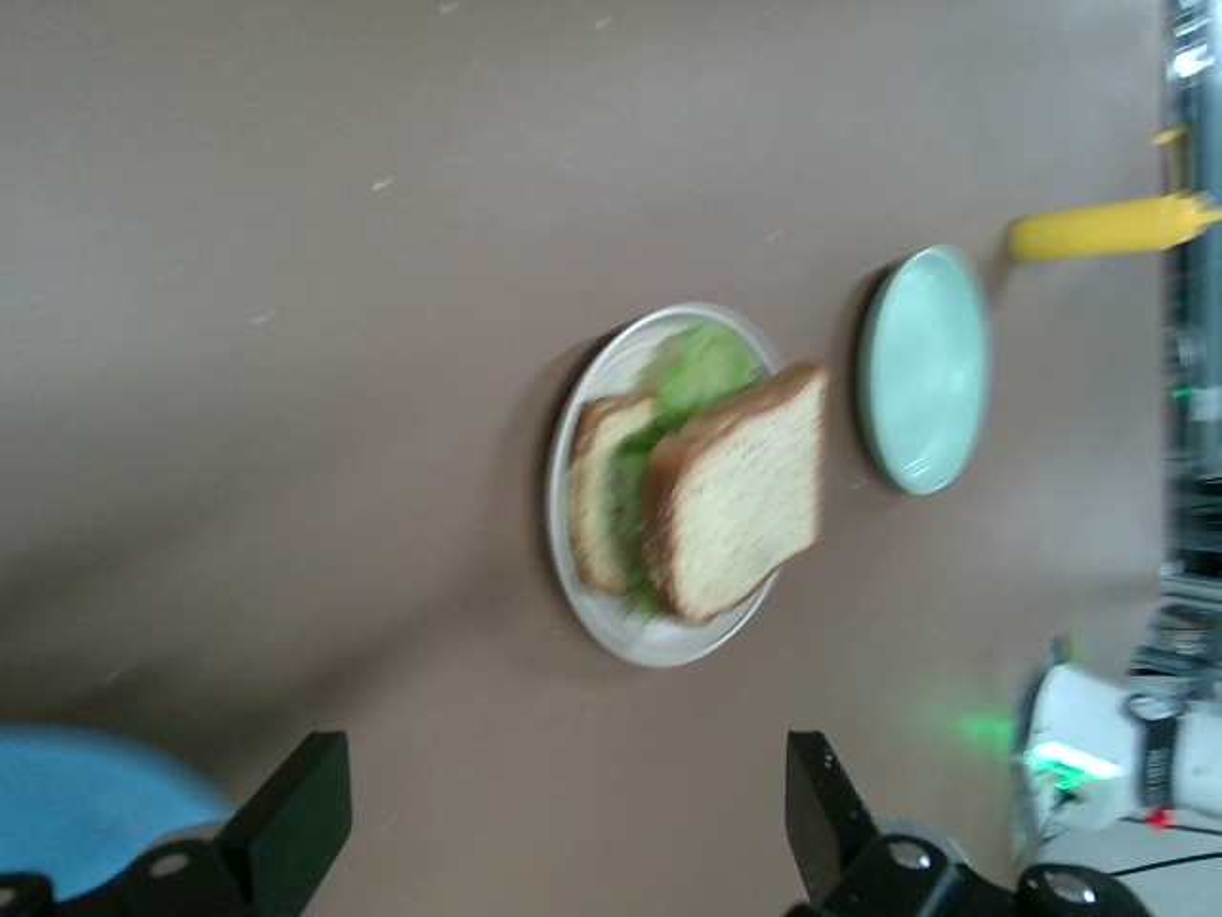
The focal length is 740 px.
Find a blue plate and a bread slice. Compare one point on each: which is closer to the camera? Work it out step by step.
Blue plate: at (927, 352), depth ≈ 64.3 cm
Bread slice: at (732, 482), depth ≈ 36.2 cm
Depths: 36.2 < 64.3
Closer: bread slice
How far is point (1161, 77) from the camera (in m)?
1.153
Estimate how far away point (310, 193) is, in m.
0.291
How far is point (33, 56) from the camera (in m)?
0.232
